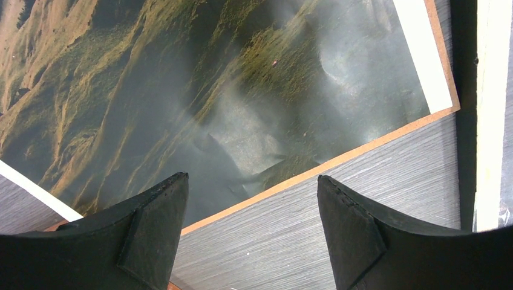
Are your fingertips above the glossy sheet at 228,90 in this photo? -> No.
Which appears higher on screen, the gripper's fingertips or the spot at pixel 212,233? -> The gripper's fingertips.
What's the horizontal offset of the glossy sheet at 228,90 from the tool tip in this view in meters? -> 0.015 meters left.
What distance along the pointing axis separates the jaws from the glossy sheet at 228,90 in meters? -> Roughly 0.049 meters.
